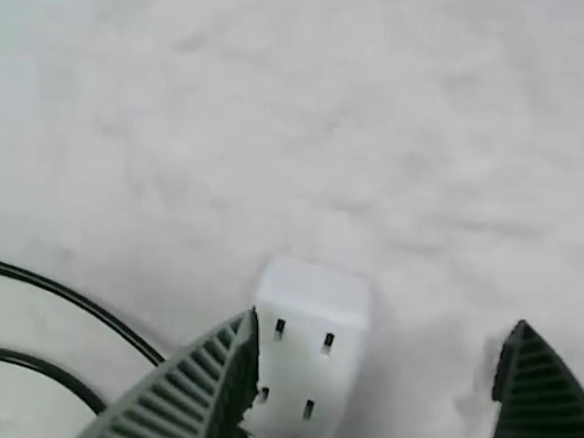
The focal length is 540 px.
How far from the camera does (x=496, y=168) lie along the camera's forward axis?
12.8 centimetres

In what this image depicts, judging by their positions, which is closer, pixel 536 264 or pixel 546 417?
pixel 546 417

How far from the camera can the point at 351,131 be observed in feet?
0.425

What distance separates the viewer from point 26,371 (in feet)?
0.567

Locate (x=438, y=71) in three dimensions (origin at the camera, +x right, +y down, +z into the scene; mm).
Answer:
(33, -33, 122)

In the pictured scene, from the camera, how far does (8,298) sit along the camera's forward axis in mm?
163

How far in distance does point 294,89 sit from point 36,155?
2.84 inches

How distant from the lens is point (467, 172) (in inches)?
5.10

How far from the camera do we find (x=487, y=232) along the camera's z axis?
0.134 m

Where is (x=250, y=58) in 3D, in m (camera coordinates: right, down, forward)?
(-0.010, -0.038, 0.127)

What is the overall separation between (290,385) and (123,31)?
0.101 meters

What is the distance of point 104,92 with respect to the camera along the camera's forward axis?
0.135 meters

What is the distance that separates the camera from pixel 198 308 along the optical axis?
15.4 cm

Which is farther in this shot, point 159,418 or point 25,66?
point 25,66

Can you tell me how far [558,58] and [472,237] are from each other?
0.044 metres

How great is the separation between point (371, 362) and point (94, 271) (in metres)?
0.084

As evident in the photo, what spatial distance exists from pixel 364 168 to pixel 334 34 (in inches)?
1.25

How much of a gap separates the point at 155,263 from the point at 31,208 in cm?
3.8

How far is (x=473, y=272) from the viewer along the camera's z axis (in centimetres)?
13.9

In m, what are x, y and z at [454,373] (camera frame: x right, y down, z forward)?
(0.045, 0.043, 0.150)
